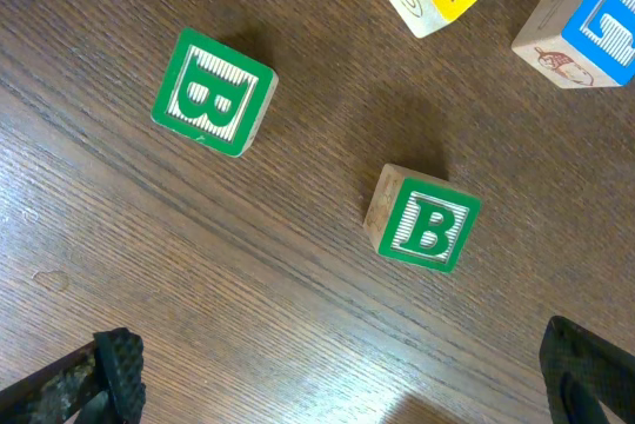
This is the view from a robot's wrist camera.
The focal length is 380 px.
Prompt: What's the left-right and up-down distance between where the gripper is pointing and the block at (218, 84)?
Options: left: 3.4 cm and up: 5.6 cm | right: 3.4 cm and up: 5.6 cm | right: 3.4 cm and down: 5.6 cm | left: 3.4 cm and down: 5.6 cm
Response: left: 3.4 cm and up: 5.6 cm

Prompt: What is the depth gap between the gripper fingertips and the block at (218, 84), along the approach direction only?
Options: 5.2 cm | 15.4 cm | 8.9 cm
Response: 5.2 cm

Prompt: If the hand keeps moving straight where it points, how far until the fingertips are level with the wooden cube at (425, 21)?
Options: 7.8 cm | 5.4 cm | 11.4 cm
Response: 7.8 cm

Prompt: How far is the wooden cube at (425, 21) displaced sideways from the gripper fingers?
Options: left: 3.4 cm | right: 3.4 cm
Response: right: 3.4 cm

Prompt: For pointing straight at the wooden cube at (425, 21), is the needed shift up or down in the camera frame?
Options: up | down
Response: up

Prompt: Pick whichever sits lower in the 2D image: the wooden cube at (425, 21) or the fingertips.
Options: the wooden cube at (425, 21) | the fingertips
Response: the fingertips

